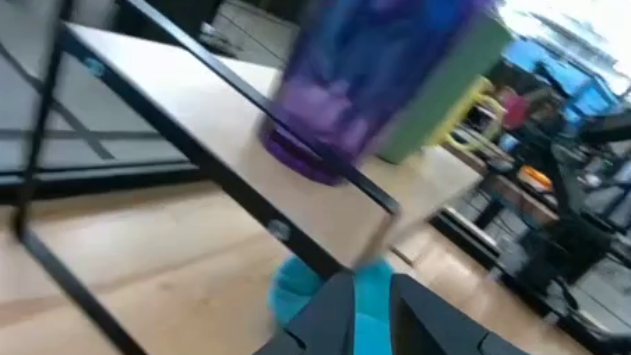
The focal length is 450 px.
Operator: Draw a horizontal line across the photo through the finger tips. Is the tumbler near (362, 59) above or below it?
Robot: Above
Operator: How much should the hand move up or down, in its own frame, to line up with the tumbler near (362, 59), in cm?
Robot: Up by 5.3 cm
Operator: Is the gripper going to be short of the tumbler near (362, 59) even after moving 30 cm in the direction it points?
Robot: No
